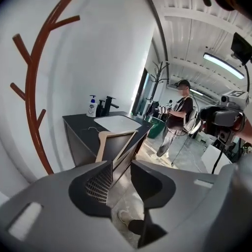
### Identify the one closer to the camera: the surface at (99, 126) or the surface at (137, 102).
The surface at (99, 126) is the nearer one.

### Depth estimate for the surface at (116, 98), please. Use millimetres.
Estimated at 863 mm.

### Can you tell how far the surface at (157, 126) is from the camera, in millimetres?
It's 2020 mm away.

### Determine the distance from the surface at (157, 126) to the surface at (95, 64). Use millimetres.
Best guess: 1990 mm.

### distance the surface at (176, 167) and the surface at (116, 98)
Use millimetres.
1800 mm

